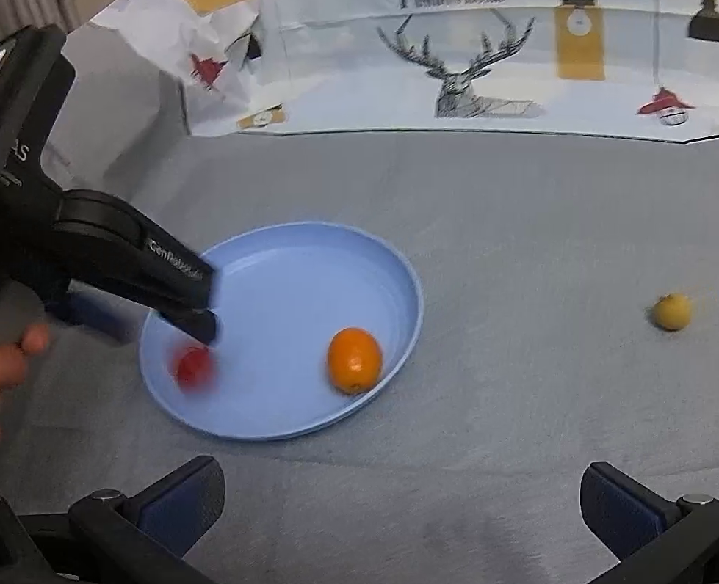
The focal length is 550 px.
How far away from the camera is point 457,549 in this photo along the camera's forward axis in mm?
250

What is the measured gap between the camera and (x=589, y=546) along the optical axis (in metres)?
0.234

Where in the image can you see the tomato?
[194, 367]

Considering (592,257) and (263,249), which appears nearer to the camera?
(592,257)

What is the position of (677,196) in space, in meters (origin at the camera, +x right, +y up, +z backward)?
(0.279, 0.089, -0.424)

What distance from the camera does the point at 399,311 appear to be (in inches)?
14.27

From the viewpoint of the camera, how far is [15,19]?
74.4 centimetres

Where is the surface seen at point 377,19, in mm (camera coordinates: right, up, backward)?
(16, 342, -629)

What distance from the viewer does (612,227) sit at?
410 mm

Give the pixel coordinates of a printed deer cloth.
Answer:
(482,63)

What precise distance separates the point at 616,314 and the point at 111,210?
12.28 inches

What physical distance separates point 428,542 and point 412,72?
22.18 inches

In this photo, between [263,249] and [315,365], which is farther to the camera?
[263,249]

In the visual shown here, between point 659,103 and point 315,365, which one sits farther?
point 659,103

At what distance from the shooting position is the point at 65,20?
2.956ft

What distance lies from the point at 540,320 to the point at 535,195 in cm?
14.7

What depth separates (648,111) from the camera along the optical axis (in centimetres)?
53.0

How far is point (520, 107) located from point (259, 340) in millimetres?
397

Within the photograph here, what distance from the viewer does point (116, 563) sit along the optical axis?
67mm
